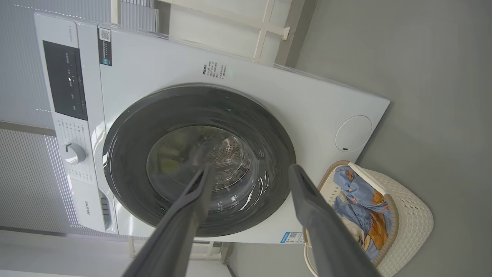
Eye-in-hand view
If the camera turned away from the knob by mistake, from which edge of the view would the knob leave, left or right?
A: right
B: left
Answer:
B
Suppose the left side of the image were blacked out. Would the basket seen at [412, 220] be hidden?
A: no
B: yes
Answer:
A
